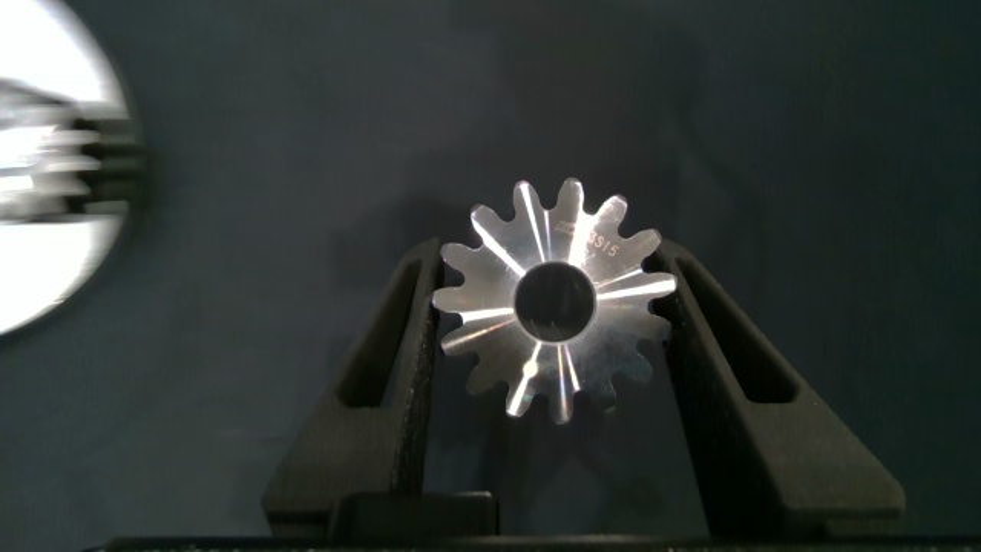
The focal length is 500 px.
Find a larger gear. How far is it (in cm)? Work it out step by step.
Location: (537, 350)
Edges: (540, 393), (570, 179)
Size in pixels = √((570 - 540)² + (393 - 179)²) = 216 px
True size ≈ 4.4 cm
Distance = focal length × true size / size in pixels = 500 × 4.4 / 216 = 10.2 cm
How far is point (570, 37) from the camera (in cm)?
19.6
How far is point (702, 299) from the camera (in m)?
0.10
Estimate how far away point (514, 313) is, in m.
0.10
